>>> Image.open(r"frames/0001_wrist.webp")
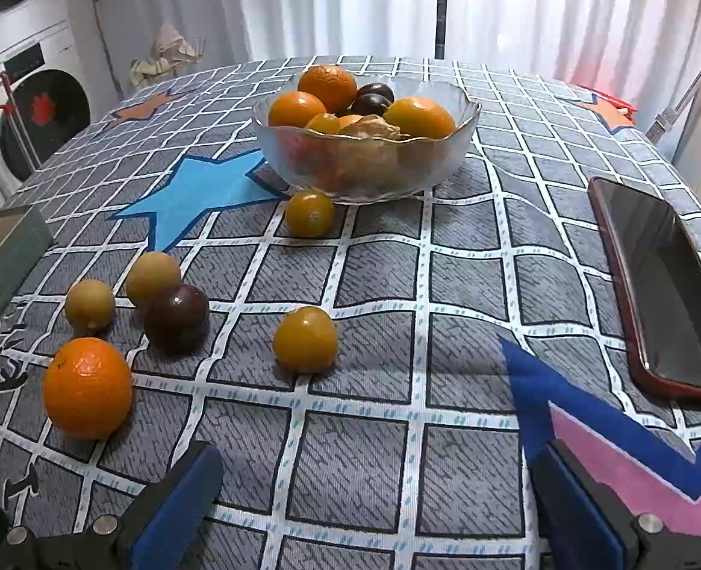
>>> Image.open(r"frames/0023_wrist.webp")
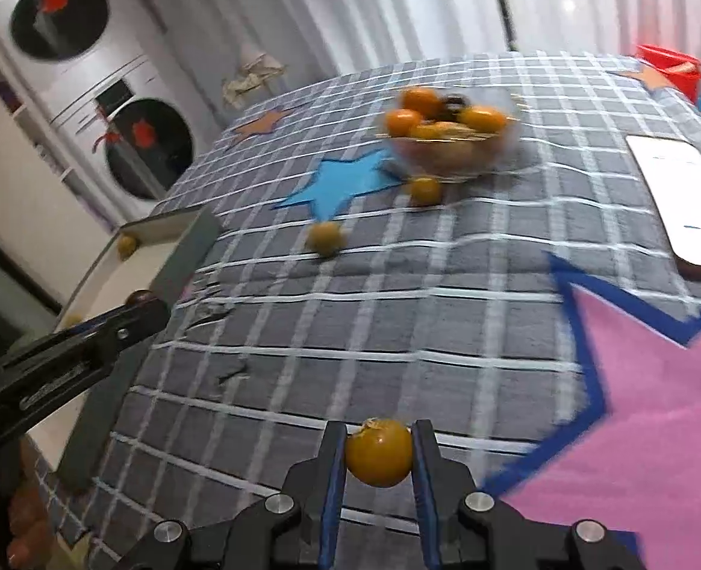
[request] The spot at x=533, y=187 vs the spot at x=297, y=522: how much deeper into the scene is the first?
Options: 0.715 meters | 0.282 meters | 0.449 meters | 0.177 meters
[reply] 0.177 meters
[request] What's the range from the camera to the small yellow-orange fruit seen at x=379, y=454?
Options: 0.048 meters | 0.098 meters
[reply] 0.098 meters
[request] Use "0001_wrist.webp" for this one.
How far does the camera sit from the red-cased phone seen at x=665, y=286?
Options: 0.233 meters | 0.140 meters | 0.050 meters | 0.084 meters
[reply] 0.140 meters
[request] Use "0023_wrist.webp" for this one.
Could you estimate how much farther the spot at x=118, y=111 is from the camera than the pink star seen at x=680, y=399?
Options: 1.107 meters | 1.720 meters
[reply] 1.107 meters
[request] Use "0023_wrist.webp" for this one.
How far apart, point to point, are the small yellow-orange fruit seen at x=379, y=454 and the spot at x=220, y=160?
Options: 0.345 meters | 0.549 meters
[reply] 0.549 meters
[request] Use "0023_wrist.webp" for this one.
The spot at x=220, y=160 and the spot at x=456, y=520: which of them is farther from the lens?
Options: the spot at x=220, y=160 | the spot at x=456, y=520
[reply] the spot at x=220, y=160
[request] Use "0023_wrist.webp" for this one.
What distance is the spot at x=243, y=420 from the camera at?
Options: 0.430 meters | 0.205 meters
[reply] 0.205 meters
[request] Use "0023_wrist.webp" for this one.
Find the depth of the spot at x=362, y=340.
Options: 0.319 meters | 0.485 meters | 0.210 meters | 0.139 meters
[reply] 0.210 meters
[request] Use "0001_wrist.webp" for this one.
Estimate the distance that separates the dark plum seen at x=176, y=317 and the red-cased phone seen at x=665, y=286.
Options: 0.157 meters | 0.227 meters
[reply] 0.227 meters
